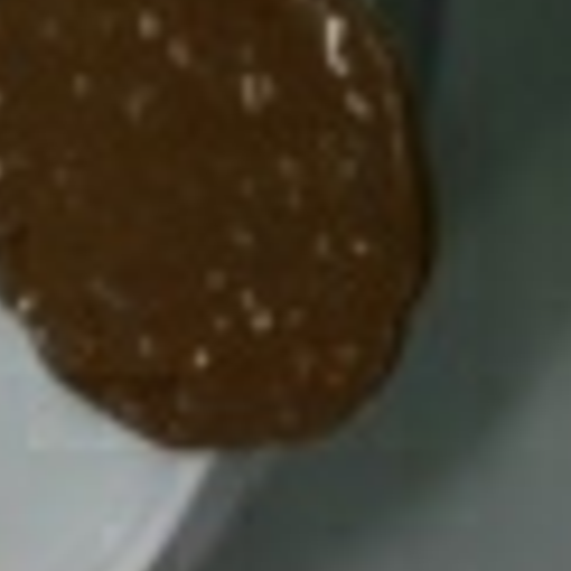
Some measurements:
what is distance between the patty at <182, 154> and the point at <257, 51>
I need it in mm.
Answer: 18 millimeters
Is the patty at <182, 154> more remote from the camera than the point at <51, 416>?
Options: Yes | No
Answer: No
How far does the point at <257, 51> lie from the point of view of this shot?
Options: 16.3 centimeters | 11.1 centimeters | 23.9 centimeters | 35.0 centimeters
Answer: 16.3 centimeters
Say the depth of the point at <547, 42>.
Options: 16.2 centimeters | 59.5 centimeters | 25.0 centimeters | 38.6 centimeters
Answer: 25.0 centimeters
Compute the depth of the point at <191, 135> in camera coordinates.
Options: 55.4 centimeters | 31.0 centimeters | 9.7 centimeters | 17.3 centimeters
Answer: 17.3 centimeters
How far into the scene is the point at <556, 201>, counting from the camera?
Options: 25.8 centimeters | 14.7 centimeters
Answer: 25.8 centimeters
